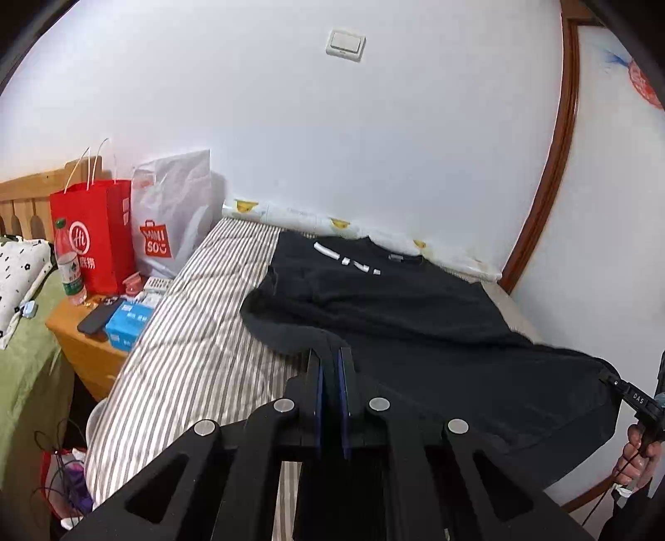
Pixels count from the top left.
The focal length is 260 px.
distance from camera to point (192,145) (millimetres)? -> approximately 547 mm
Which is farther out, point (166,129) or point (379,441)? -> point (166,129)
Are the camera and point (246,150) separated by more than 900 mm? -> nope
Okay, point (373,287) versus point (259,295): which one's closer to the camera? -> point (259,295)
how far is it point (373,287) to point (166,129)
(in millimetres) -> approximately 694 mm
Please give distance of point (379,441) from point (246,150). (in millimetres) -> approximately 698 mm
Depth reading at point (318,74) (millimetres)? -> approximately 502 mm
